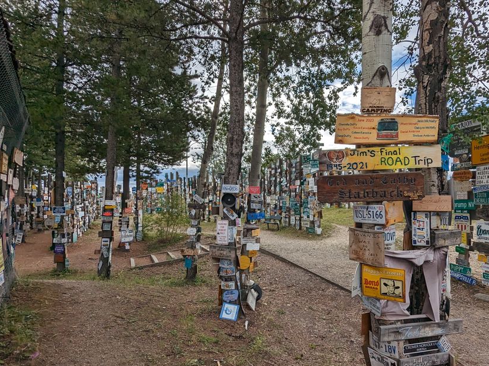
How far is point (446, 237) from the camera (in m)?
2.785
